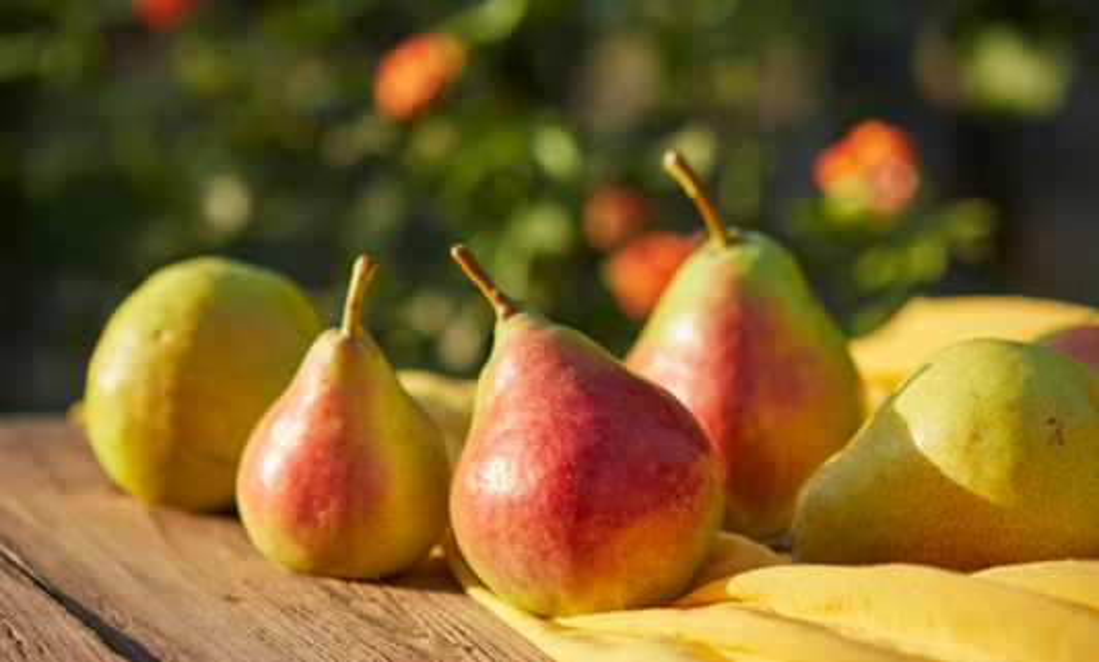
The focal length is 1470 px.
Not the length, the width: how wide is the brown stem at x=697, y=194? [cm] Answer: About 0.5 cm, judging by the image.
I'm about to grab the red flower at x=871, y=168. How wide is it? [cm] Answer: My estimate is 5.3 cm.
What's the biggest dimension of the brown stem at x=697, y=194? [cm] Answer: Best guess, 3.1 cm.
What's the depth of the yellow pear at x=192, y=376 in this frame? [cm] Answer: 44.4 cm or so.
